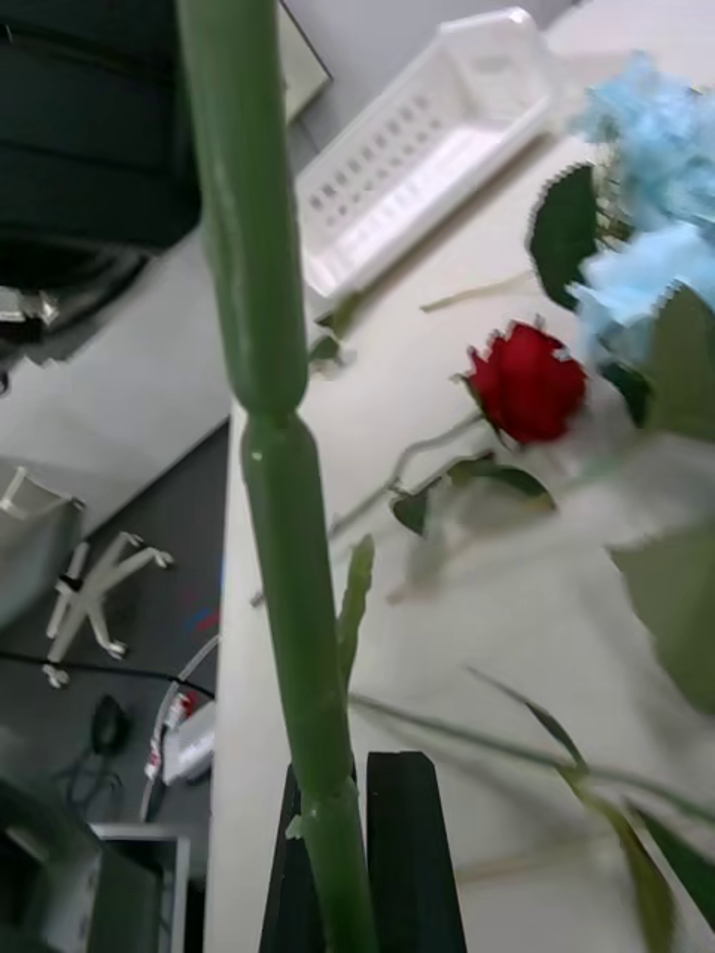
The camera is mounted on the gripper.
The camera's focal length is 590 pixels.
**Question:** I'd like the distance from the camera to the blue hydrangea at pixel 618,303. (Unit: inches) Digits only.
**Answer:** 11.5

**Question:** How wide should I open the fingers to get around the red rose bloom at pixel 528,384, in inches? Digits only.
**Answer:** 2.4

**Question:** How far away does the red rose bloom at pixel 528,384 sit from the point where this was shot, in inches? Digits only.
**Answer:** 13.7

